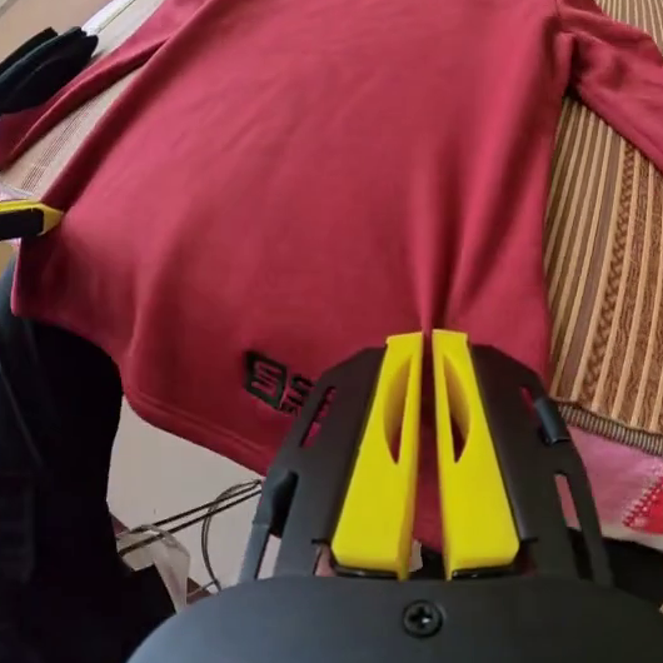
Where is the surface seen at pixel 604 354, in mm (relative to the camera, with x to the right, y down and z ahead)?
(128, 10, 132)

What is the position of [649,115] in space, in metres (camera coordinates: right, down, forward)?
(0.201, -0.155, 0.144)

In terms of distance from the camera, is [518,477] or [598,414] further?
[598,414]

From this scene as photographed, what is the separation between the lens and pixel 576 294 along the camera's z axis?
0.145 metres

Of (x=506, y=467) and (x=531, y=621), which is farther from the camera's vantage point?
(x=506, y=467)

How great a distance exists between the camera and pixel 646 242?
14.0cm

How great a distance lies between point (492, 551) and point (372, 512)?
0.025 metres

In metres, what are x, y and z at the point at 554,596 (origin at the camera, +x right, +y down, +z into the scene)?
(0.032, 0.042, 0.037)

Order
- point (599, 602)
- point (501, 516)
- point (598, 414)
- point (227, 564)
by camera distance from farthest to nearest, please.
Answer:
point (227, 564), point (598, 414), point (501, 516), point (599, 602)

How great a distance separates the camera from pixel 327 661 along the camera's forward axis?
0.124 feet

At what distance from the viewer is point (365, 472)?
7.3 cm

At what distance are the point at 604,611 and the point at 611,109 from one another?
0.280 meters

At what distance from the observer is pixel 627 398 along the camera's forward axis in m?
0.122

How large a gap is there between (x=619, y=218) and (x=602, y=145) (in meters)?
0.062

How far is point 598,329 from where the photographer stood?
13.6cm

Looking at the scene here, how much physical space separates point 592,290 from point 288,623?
183mm

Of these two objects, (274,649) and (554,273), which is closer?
(274,649)

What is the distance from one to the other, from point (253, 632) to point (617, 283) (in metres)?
0.201

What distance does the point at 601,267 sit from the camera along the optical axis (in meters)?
0.144

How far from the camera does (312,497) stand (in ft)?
0.230

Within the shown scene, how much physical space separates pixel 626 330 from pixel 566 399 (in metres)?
0.051

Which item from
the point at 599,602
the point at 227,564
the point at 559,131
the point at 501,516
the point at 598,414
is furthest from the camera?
the point at 227,564

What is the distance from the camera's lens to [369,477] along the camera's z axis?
72mm
